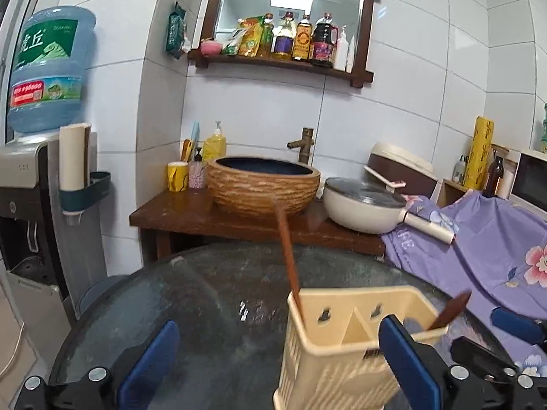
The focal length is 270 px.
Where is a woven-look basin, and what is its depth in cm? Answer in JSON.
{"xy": [262, 184], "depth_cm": 71.8}
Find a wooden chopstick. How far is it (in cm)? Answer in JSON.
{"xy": [289, 256], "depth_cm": 21.1}
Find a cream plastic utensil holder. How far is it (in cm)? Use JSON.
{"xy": [335, 368], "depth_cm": 18.5}
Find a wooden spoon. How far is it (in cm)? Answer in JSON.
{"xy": [450, 309], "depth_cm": 19.2}
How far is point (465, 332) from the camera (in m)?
0.421
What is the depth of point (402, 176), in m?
0.887
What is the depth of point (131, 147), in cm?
68.4
